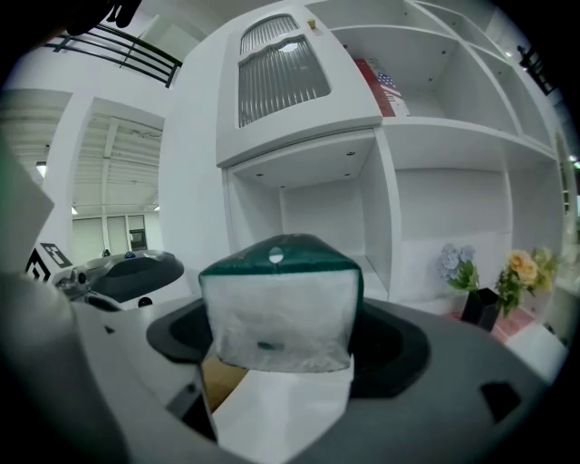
(1) distance camera the spot at pixel (284,345)
Solution: 7.4 centimetres
(2) Is the spot at pixel (290,217) nearer the camera than the spot at pixel (369,252), or is it the reverse?
Solution: the spot at pixel (369,252)
(3) Given the spot at pixel (201,203) and the spot at pixel (347,184), return the one farther from the camera.
Solution: the spot at pixel (201,203)
(4) I want to know how far the spot at pixel (382,159) is from the camera.
Solution: 15.3 centimetres
(5) Can you tell if the spot at pixel (253,142) is more than 43 centimetres away from the camera? Answer yes or no.
Solution: no
(6) how far away is the spot at pixel (369,252) from the spot at pixel (201,203)
Solution: 78.0 centimetres
